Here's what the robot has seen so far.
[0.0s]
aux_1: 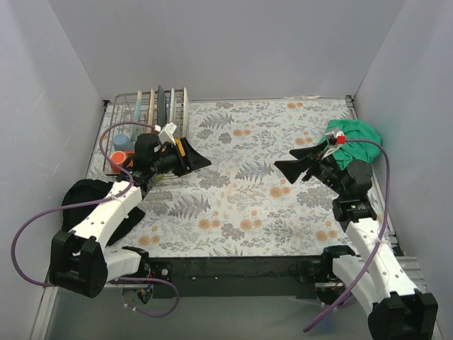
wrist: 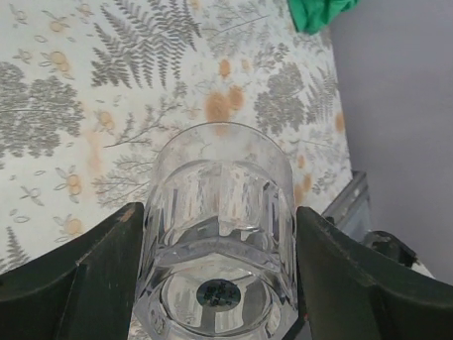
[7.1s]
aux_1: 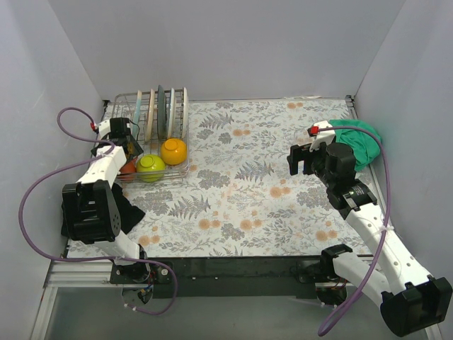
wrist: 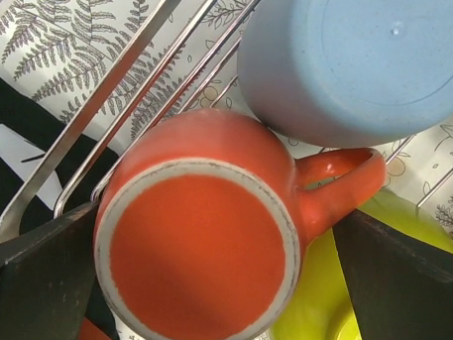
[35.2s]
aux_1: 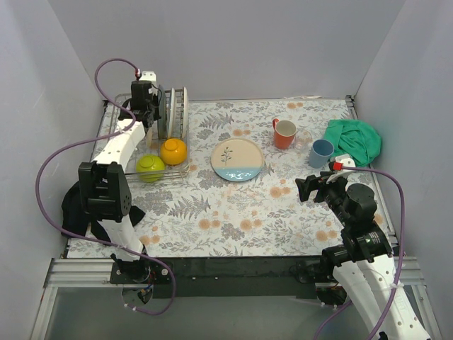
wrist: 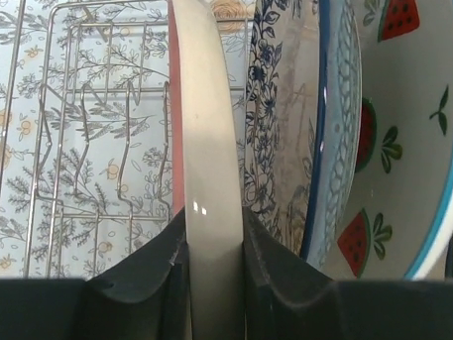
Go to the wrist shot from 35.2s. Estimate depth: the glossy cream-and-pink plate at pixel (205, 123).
I'd estimate 111 mm.
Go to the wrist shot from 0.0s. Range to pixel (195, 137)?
About 152 mm.
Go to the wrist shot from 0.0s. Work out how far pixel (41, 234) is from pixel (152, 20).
That's roughly 221 mm.
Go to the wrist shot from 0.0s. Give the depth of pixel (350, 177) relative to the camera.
784 mm.
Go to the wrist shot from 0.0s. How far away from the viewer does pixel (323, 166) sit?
I'd say 681 mm.
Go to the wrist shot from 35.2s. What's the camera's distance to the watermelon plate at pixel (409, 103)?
That's 173 mm.
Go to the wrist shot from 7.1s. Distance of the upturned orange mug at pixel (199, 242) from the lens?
The camera is 107 mm from the upturned orange mug at pixel (199, 242).
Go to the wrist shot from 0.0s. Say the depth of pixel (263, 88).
527 mm or so.
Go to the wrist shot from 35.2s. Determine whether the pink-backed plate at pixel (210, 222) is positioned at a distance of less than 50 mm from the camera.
No.
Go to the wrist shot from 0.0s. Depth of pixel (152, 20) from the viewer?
Roughly 372 mm.
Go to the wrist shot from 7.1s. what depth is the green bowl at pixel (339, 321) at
Maybe 158 mm.
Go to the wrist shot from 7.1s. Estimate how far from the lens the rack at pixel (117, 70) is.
123 mm or so.
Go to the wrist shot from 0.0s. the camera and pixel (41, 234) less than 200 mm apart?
No.
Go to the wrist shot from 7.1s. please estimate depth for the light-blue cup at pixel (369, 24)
About 92 mm from the camera.
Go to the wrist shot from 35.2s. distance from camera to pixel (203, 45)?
Pixel (203, 45) sits about 122 mm away.
